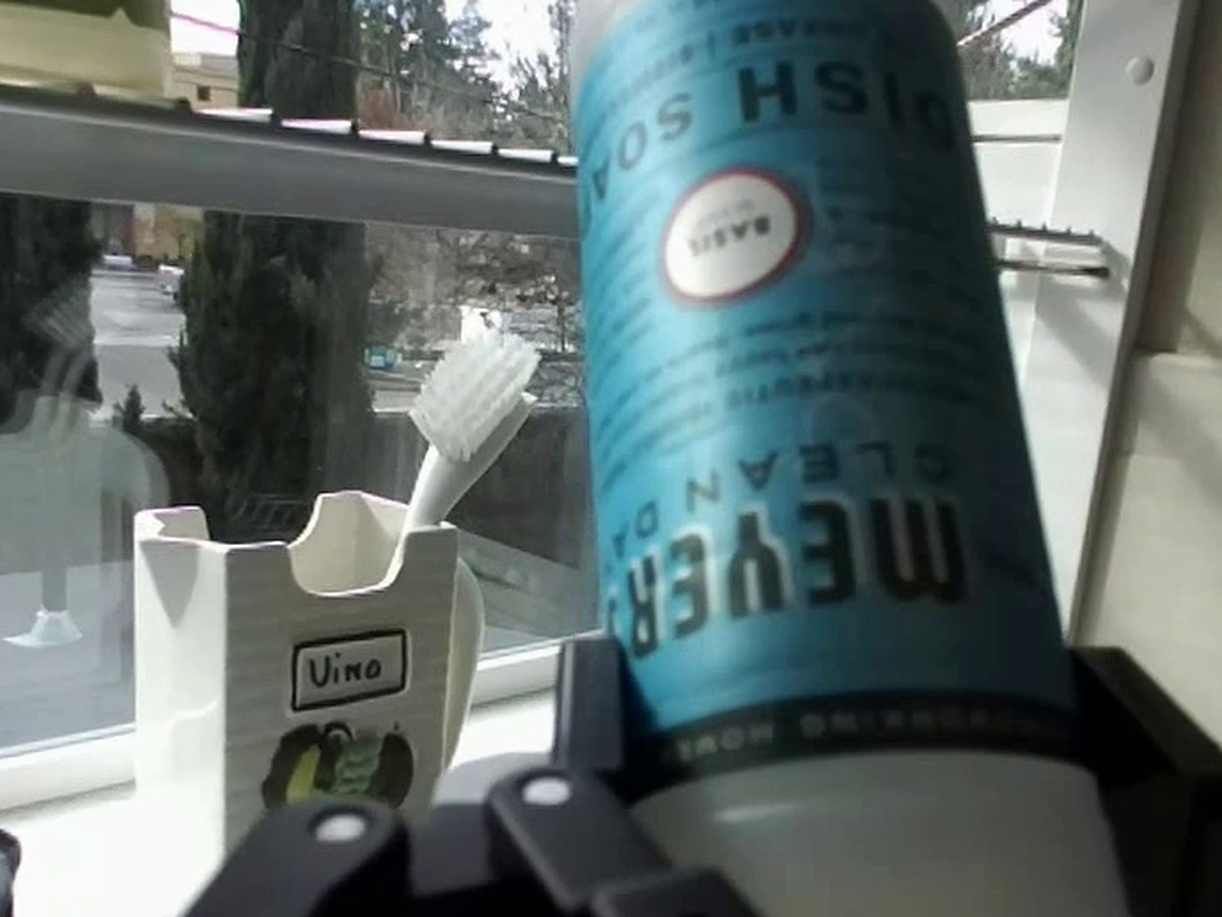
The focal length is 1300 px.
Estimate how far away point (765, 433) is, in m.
0.15
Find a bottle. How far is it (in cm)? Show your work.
Position in the image: (802, 391)
Edges: (598, 525), (1025, 444)
Size in pixels = sqrt((1025 - 598)^2 + (525 - 444)^2) = 435 px
Actual size ≈ 5.2 cm
Distance from the camera = focal length * actual size / size in pixels = 1300 * 5.2 / 435 = 15.5 cm
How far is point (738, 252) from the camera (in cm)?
15.5
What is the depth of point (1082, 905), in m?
0.13
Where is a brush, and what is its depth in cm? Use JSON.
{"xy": [472, 410], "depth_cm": 55.9}
